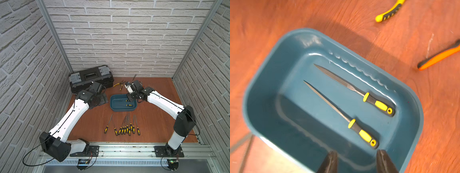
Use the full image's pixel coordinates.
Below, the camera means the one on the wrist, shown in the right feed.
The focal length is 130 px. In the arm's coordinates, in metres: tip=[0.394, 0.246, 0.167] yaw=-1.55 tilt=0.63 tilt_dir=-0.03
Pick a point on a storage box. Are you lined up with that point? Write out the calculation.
Storage box: pixel (263, 93)
Going straight down, the gripper lands at: (357, 128)
Error right in the picture ≈ -0.152 m
Error up in the picture ≈ 0.054 m
Picture right, in the arm's axes = (cos(yaw), sin(yaw)) = (cos(-1.55), sin(-1.55)) = (0.021, -1.000)
Picture up, in the arm's axes = (-sin(yaw), cos(yaw)) = (1.000, 0.021)
Move = error right × picture right + error up × picture up = -0.152 × (0.021, -1.000) + 0.054 × (1.000, 0.021) = (0.051, 0.153) m
Target = tip + move = (0.394, 0.246) + (0.051, 0.153) = (0.445, 0.399) m
Distance to move = √(0.051² + 0.153²) = 0.161 m
Lined up (within 0.02 m)? 0.161 ≥ 0.02, so no
